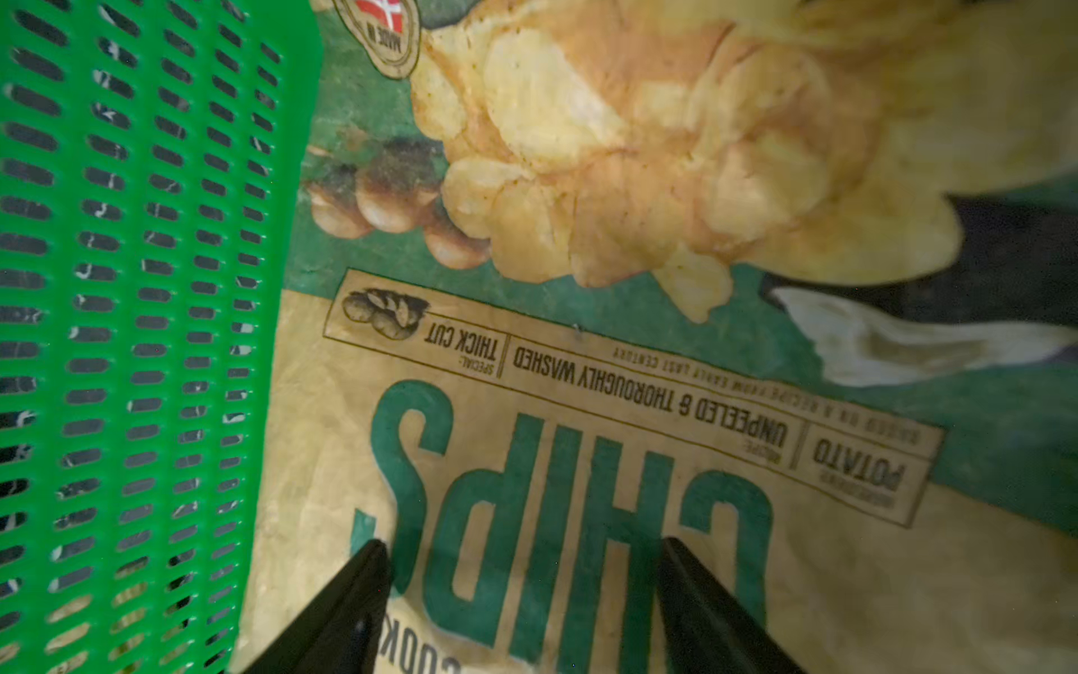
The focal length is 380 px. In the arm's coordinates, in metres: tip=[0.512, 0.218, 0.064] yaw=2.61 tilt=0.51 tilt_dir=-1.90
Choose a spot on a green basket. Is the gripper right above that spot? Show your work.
Green basket: at (159, 96)
Spot straight below the gripper: (525, 554)
Offset right in the picture ≈ -0.085 m
Offset up in the picture ≈ 0.103 m
Picture right, in the arm's axes = (cos(yaw), sin(yaw)) = (cos(2.61), sin(2.61)) = (-0.862, 0.507)
Picture up, in the arm's axes = (-sin(yaw), cos(yaw)) = (-0.507, -0.862)
Move = offset right × picture right + offset up × picture up = -0.085 × (-0.862, 0.507) + 0.103 × (-0.507, -0.862) = (0.021, -0.132) m
Target = tip + move = (0.512, 0.218) + (0.021, -0.132) = (0.533, 0.086) m
Length of the move = √(0.021² + (-0.132)²) = 0.134 m
Lined up (within 0.02 m)? 0.134 ≥ 0.02, so no
